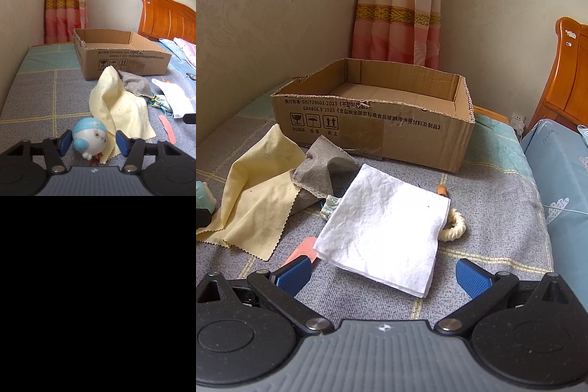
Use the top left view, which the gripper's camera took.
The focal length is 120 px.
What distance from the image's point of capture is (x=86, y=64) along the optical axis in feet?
0.818

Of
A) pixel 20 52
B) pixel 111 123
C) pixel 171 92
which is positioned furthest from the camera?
pixel 20 52

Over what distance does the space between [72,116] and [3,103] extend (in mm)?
168

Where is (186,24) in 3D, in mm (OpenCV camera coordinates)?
(1159, -981, 1083)

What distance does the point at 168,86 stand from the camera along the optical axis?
0.890 ft

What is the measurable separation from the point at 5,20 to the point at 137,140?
1.201ft

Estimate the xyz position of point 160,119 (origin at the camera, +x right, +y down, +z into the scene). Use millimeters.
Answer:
(120, 40, 212)

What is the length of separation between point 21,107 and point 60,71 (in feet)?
0.453

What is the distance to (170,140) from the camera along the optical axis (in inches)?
7.09

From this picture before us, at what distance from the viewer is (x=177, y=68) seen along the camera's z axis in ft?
2.449

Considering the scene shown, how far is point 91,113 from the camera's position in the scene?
215 mm

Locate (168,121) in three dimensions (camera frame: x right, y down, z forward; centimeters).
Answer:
(13.9, 4.4, 21.2)

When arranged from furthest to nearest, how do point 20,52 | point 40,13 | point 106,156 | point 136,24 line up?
1. point 136,24
2. point 40,13
3. point 20,52
4. point 106,156

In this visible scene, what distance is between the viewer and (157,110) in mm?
235

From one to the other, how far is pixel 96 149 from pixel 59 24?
2.762ft

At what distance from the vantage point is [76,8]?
27.18 inches

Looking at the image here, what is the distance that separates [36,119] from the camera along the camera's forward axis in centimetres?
19.1

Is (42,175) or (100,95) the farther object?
(100,95)

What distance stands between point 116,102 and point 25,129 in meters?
0.164

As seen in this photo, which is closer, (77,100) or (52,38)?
(77,100)

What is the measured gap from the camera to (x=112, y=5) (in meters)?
1.006

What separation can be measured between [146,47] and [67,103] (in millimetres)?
356

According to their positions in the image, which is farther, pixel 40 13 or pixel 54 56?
pixel 40 13
